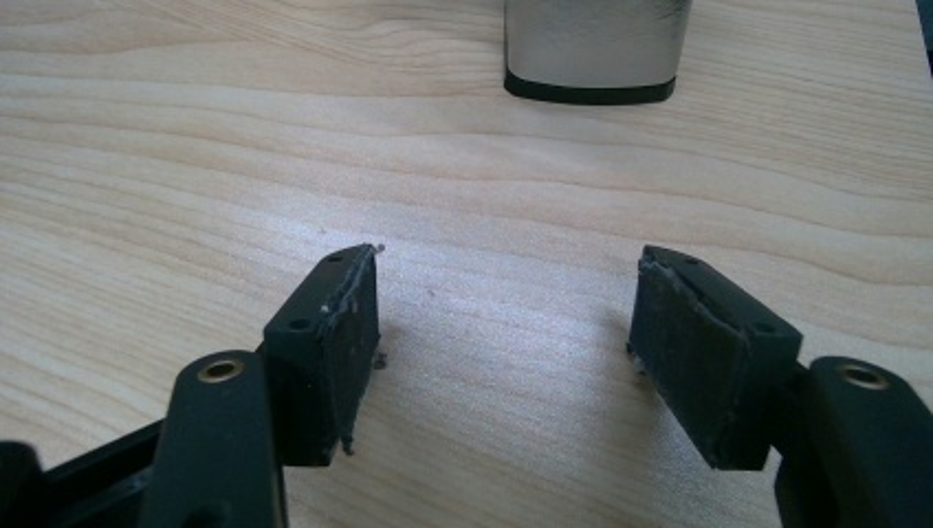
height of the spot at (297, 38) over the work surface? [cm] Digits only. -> 0.0
